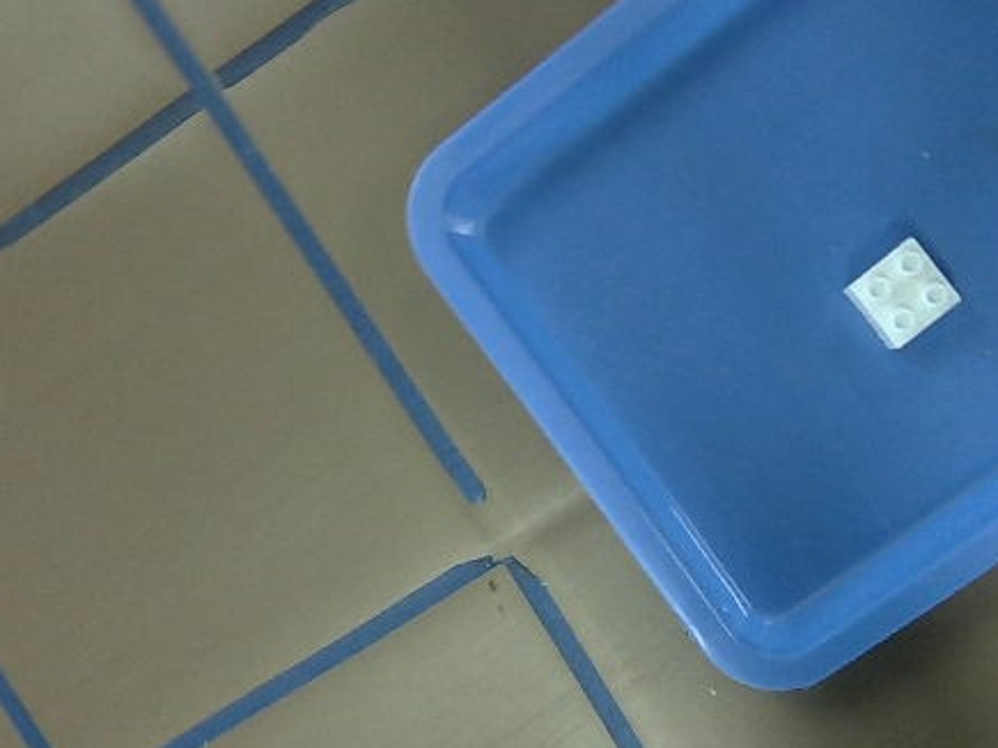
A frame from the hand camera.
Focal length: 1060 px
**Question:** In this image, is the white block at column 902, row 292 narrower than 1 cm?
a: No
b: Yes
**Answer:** a

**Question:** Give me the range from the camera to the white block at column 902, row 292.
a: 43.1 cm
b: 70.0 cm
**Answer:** a

